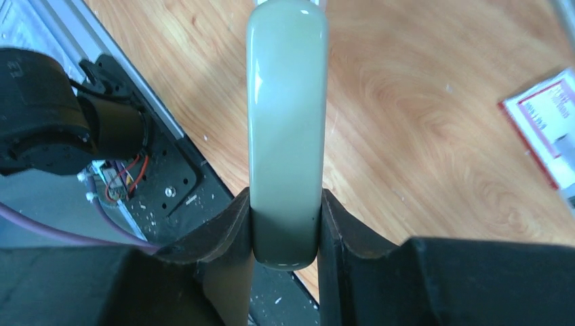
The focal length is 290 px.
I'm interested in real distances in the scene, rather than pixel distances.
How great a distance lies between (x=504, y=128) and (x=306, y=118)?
177 millimetres

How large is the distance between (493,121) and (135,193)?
34.7 centimetres

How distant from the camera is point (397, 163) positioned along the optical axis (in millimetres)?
232

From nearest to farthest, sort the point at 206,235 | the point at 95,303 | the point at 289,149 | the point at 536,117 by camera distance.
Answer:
the point at 95,303, the point at 206,235, the point at 289,149, the point at 536,117

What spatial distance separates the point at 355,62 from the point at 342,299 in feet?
0.690

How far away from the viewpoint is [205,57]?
0.296 metres

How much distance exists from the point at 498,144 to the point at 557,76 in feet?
0.169

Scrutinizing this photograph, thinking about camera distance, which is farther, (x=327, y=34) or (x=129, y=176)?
(x=129, y=176)

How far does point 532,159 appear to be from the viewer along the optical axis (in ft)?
0.652

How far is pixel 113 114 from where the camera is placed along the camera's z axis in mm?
274

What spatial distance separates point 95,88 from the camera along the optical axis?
33.2 cm

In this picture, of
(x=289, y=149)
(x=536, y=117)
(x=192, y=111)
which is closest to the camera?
(x=289, y=149)

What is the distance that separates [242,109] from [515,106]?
215mm

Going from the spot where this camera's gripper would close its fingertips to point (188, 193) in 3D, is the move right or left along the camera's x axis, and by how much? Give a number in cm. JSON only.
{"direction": "left", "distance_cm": 9.4}

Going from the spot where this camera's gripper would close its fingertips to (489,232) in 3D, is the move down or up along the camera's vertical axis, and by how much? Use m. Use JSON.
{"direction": "down", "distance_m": 0.034}

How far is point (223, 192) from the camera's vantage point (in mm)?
292

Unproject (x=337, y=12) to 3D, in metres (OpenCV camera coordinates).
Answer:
(0.045, -0.126, 0.245)

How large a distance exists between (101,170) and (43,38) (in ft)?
0.681

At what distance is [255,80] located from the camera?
0.347 feet

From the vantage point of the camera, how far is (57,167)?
0.761ft

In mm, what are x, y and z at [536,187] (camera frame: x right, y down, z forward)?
(174, 18, 199)

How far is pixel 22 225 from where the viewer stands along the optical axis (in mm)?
203

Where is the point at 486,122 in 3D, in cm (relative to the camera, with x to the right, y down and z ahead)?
(14.6, -2.8, 20.8)

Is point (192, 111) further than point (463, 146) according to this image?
Yes

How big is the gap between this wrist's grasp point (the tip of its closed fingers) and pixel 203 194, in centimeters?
17.1

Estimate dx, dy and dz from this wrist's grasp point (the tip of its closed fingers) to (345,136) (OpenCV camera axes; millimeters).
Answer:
(57, -39, 97)

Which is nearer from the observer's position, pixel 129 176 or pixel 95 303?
pixel 95 303
